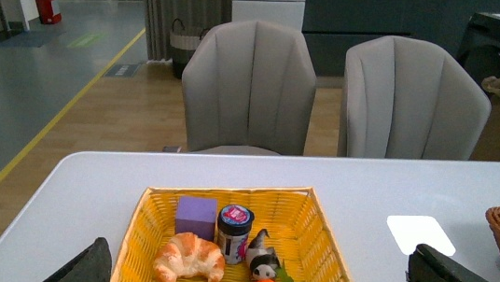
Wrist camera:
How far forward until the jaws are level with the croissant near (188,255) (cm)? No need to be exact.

The croissant near (188,255) is 30 centimetres ahead.

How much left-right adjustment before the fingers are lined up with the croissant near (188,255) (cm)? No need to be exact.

Should be 5 centimetres to the left.

